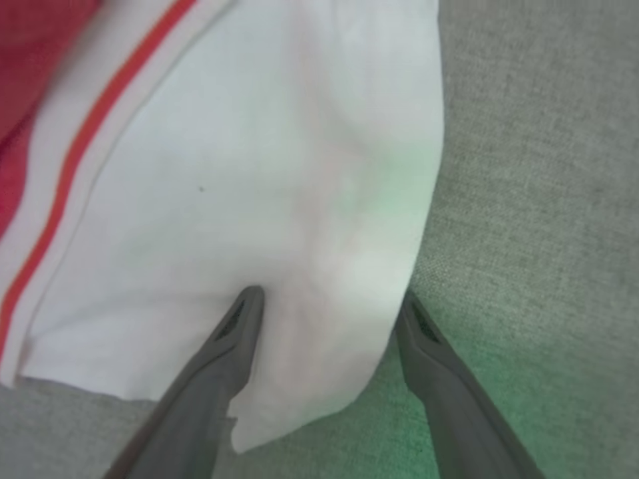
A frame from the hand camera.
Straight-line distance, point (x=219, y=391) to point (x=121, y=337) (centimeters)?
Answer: 4.8 cm.
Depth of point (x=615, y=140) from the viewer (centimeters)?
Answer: 9.9 cm.
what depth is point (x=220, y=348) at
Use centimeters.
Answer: 7.8 cm.
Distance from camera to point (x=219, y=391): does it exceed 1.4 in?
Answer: Yep.
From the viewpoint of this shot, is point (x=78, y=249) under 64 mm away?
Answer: Nope.
